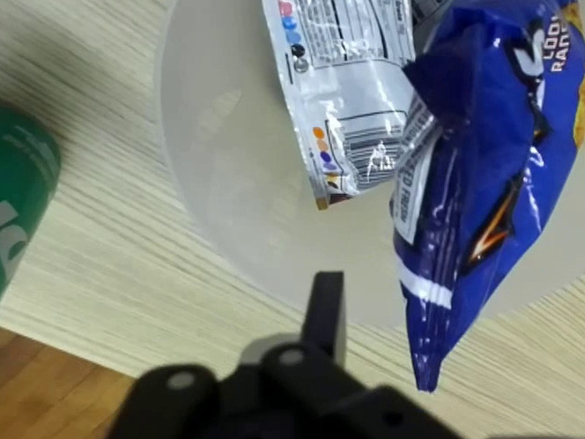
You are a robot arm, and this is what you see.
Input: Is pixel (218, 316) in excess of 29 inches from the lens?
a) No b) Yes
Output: a
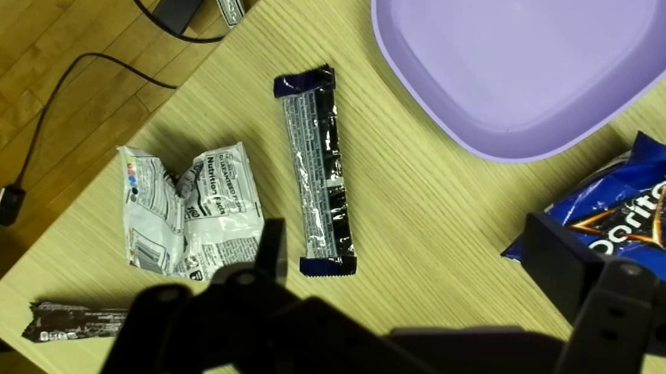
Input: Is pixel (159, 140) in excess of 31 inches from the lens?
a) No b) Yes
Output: a
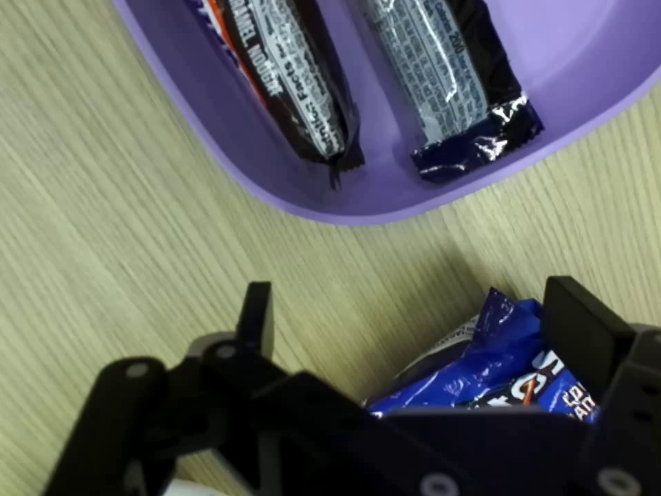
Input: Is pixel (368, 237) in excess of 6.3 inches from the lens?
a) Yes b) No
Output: a
